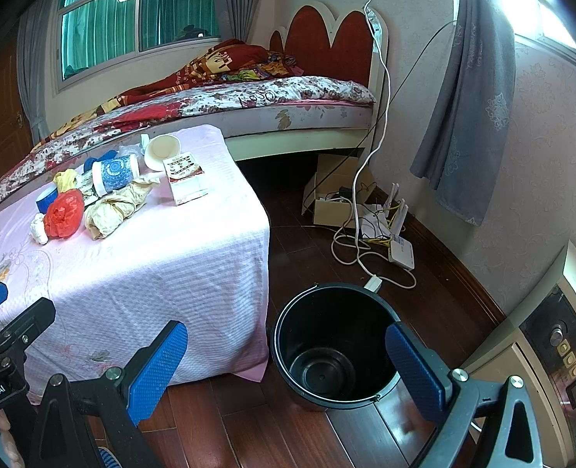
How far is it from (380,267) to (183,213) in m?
0.720

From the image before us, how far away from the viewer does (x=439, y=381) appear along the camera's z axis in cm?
5.7

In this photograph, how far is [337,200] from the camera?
98.7 centimetres

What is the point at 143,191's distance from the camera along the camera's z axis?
0.280 metres

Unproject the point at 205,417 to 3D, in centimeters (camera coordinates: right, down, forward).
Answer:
(-20.1, 43.8, 42.2)

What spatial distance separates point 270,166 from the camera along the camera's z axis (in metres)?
1.254

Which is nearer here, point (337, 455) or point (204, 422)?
point (337, 455)

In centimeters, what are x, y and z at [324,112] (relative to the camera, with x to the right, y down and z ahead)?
(14.2, -48.2, 84.6)

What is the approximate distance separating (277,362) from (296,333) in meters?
0.174

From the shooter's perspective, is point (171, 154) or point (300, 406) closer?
point (171, 154)

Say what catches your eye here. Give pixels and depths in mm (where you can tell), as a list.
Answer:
- cardboard box [334,207]: 924 mm
- black bucket [334,347]: 558 mm
- red bag [64,215]
- bed [206,103]: 668 mm
- cabinet [554,355]
- router [401,254]: 814 mm

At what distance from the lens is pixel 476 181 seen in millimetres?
481

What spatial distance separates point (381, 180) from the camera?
42.45 inches

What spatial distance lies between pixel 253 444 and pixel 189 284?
1.427 ft

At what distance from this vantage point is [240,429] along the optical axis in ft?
1.351

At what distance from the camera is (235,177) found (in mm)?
357

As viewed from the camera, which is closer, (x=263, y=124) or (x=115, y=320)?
(x=115, y=320)

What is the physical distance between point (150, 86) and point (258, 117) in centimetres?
119.0
